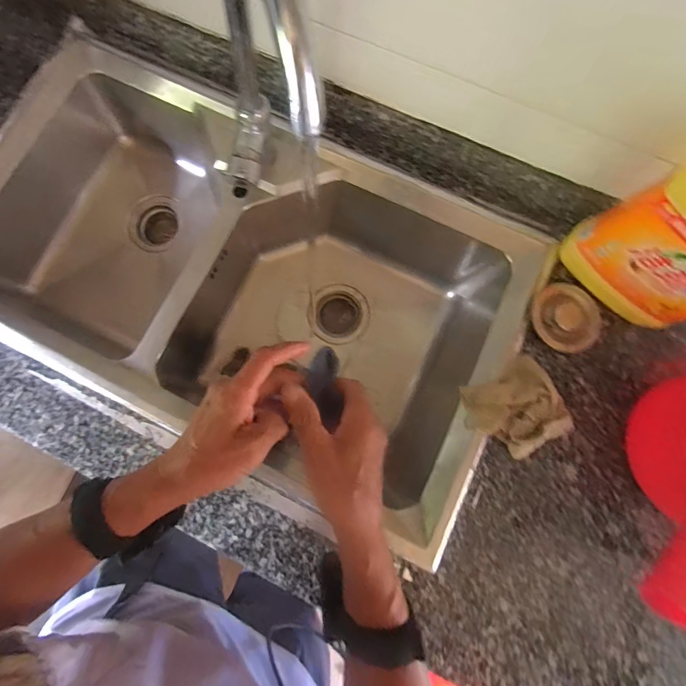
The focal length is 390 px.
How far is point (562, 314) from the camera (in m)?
0.482
